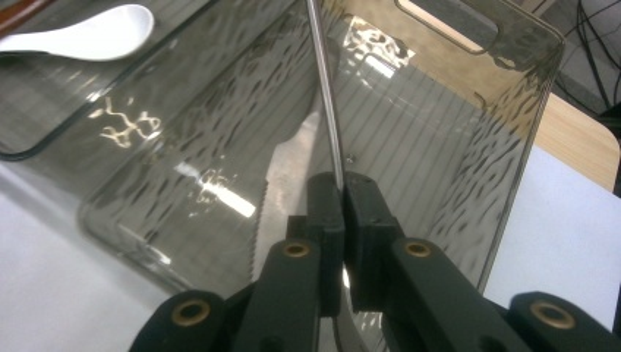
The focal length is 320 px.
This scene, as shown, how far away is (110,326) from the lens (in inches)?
6.74

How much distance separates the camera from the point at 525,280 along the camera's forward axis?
0.742 ft

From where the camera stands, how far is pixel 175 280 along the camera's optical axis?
0.603 ft

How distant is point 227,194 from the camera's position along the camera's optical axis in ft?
0.676

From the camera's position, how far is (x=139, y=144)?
18.1 centimetres

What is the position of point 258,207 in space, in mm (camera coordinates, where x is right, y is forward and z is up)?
(-33, 207, -19)

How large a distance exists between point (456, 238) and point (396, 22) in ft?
0.614

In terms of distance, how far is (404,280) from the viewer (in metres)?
0.065

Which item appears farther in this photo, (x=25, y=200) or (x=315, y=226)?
(x=25, y=200)

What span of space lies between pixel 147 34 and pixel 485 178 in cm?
23.6

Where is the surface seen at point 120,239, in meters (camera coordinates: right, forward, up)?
(-0.083, 0.139, -0.027)

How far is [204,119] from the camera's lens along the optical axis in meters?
0.160

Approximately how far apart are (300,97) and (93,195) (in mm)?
158

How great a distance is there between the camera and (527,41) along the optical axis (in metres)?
0.224

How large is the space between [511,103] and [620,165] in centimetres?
17.2

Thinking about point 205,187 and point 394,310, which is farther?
point 205,187

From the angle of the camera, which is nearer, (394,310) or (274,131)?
(394,310)

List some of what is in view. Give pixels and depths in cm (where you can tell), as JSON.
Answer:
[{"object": "serrated knife", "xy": [283, 182]}, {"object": "bin", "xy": [454, 125], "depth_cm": 26.1}]
